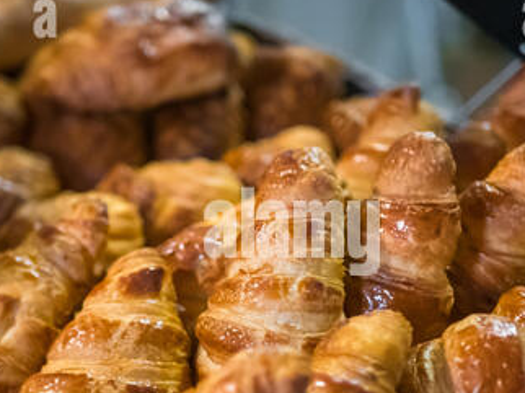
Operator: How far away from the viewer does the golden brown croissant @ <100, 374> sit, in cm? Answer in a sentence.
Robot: In this image, the depth of the golden brown croissant @ <100, 374> is roughly 45.5 centimetres.
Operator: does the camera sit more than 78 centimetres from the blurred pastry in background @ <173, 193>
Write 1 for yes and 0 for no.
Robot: 0
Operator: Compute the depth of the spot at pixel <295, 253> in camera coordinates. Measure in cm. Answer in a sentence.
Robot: The depth of the spot at pixel <295, 253> is 44.7 centimetres.
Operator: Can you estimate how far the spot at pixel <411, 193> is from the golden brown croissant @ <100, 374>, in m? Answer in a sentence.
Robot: The spot at pixel <411, 193> lies at a distance from the golden brown croissant @ <100, 374> of about 0.153 metres.
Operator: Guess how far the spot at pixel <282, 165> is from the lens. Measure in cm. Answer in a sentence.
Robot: The range from the camera to the spot at pixel <282, 165> is 47.2 centimetres.
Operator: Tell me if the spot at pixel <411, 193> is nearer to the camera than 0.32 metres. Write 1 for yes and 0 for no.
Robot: 0
